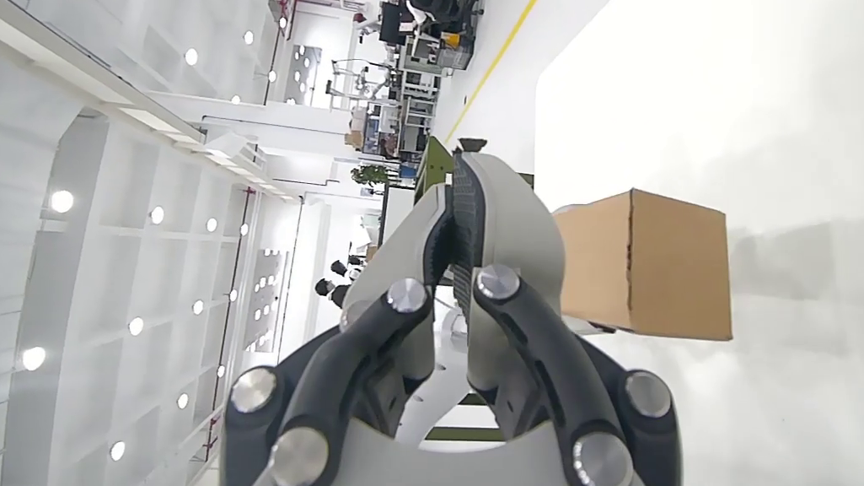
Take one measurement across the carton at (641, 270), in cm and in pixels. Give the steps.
True size: about 8.2 cm
Edges: (638, 189), (645, 335)
Size in the image = sqrt((645 - 638)^2 + (335 - 189)^2) = 146 px
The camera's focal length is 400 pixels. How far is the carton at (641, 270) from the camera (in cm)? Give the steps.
Depth = focal length * true size / size in the image = 400 * 8.2 / 146 = 22.5 cm
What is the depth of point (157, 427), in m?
4.77
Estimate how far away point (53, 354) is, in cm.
351.8
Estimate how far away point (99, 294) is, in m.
3.98
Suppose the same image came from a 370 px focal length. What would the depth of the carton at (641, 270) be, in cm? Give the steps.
Depth = focal length * true size / size in the image = 370 * 8.2 / 146 = 20.8 cm
